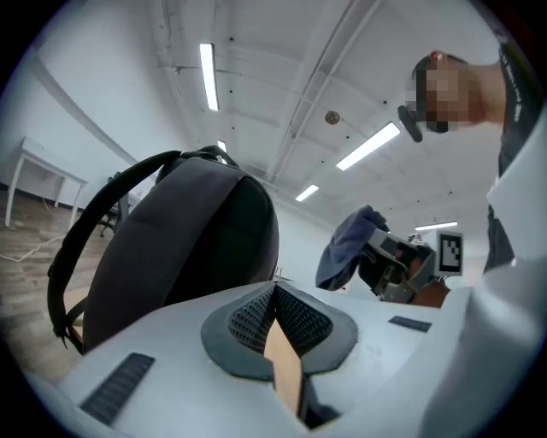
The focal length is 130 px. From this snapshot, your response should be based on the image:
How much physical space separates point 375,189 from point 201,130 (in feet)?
18.402

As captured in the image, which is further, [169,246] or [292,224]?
[292,224]

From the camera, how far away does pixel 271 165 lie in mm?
3933

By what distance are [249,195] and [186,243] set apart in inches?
3.11

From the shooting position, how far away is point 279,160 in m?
3.772

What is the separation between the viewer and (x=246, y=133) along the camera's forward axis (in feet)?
10.130

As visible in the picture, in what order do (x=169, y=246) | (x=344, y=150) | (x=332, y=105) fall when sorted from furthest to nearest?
(x=344, y=150), (x=332, y=105), (x=169, y=246)

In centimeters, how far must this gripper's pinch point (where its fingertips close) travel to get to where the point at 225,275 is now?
5.9

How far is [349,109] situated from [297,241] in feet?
14.676

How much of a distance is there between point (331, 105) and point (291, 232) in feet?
13.883

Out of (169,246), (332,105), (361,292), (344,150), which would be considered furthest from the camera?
(361,292)

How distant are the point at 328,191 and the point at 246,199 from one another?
15.958 feet

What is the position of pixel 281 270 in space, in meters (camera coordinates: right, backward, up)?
(0.280, -4.829, -2.026)

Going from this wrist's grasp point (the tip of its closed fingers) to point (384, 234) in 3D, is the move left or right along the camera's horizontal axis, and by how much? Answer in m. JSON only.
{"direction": "right", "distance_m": 0.157}

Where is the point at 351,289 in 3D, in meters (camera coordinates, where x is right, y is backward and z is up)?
(3.491, -4.914, -3.203)

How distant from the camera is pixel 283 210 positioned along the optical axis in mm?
5183

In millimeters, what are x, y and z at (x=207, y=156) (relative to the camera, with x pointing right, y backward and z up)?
(-107, -181, 100)

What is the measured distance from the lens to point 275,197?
4.879m

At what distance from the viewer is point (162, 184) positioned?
0.108 metres

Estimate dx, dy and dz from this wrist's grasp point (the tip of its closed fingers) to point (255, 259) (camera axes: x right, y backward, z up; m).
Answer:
(-0.029, -0.025, 0.009)

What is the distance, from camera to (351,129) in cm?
206.7

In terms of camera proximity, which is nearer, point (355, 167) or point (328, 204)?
point (355, 167)

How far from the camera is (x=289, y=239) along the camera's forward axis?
5.045 meters

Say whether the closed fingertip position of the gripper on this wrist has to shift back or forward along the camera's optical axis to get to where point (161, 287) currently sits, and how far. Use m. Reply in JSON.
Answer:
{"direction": "back", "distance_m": 0.029}

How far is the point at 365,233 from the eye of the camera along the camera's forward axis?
0.171 m

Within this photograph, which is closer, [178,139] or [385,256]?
[385,256]

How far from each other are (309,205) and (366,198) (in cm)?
214.1
